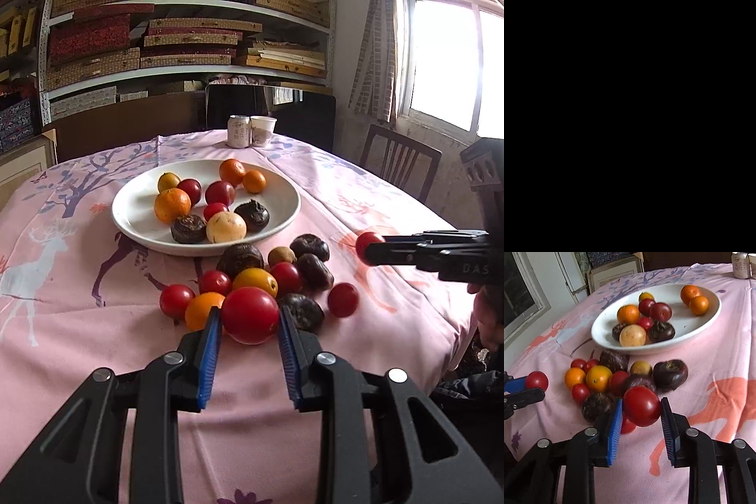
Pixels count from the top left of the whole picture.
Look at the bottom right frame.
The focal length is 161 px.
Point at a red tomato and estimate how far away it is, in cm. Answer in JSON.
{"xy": [642, 405], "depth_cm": 11.4}
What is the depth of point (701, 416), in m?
0.147
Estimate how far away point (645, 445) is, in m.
0.140
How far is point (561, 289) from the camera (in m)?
1.312
